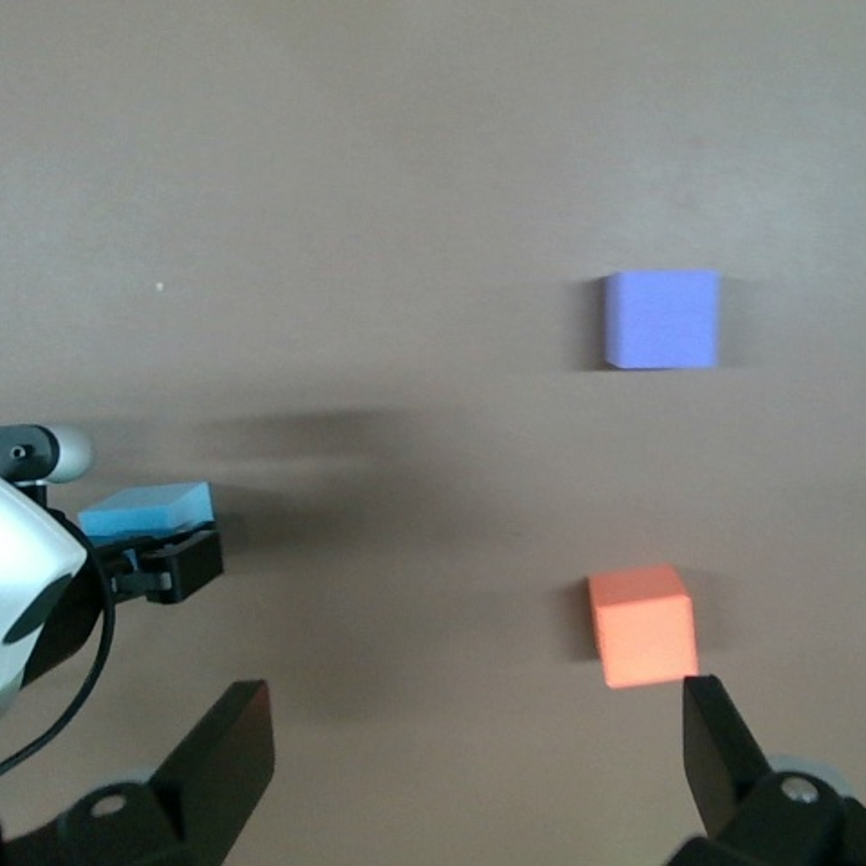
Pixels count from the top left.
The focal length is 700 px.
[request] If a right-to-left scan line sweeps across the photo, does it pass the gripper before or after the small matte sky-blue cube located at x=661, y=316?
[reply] After
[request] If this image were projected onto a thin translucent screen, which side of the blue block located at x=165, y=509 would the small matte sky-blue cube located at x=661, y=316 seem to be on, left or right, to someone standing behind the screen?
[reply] Left
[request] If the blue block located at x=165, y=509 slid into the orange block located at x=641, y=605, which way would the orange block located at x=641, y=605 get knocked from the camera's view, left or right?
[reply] Right
